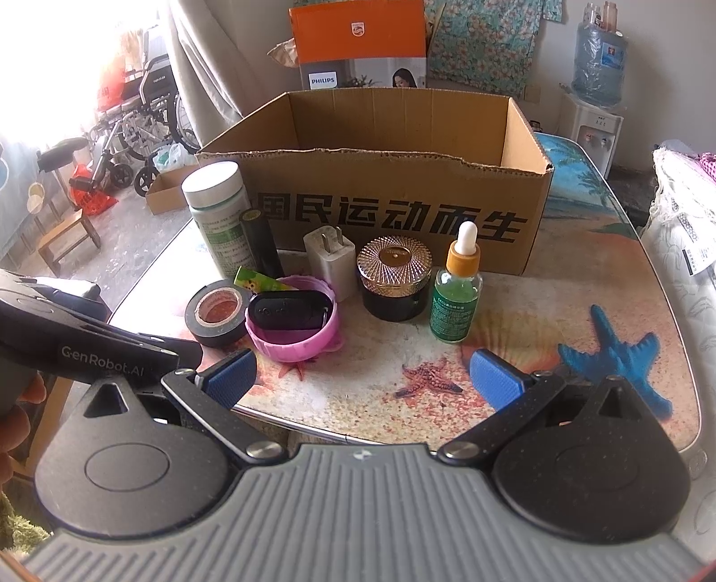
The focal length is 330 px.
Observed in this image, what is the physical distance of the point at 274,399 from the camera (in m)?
0.23

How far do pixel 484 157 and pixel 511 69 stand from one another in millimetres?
1358

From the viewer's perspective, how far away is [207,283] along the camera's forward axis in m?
0.32

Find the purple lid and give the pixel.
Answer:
(296, 340)

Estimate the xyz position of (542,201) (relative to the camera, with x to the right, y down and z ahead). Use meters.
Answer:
(0.139, -0.057, 0.230)

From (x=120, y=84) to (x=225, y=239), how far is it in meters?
1.98

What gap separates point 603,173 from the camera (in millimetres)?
1277

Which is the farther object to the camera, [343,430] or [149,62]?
[149,62]

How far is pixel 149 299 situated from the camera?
31.3 cm

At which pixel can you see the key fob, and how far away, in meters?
(289, 310), 0.255 meters

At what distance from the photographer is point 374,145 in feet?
1.51

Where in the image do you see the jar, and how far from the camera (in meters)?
[393,282], 0.241 meters

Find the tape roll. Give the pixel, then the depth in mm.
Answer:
(216, 315), 282 mm

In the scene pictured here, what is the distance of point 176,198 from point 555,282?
1516 millimetres

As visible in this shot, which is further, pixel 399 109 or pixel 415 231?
pixel 399 109

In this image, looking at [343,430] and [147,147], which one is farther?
[147,147]

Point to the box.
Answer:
(380,202)

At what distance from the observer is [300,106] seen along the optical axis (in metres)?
0.44

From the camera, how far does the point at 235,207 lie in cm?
26.2

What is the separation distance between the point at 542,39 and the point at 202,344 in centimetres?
179.8

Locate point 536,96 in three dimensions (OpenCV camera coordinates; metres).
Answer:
(0.877, -0.904, 1.365)

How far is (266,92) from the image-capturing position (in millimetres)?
1350
